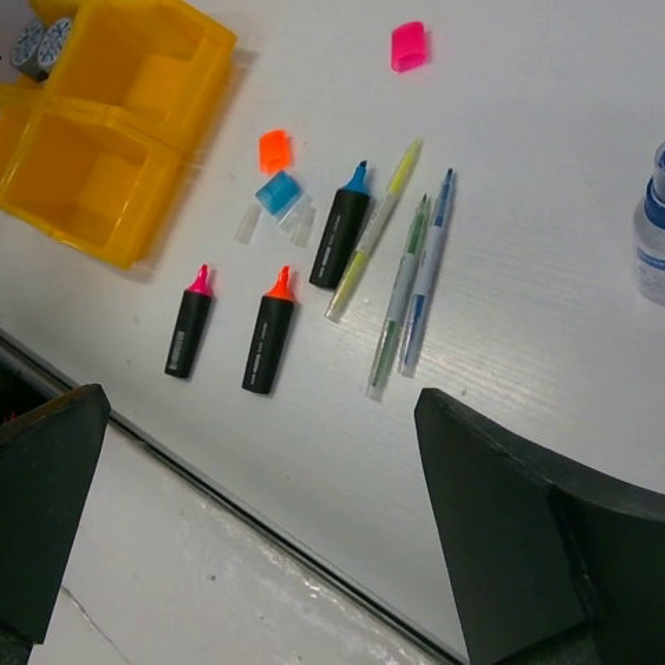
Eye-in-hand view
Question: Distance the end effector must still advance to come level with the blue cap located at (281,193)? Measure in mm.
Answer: 288 millimetres

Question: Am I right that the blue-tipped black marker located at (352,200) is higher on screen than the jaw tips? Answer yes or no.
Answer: yes

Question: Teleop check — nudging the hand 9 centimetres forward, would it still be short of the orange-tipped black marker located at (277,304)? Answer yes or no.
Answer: yes

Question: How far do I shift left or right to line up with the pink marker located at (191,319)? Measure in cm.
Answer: left: 6.9 centimetres

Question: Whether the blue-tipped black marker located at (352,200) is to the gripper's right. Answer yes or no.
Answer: yes

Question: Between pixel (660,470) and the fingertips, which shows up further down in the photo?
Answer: pixel (660,470)

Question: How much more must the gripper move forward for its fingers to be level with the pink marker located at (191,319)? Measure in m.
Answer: 0.218 metres

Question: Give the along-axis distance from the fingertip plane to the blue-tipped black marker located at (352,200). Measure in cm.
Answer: 24.5 centimetres

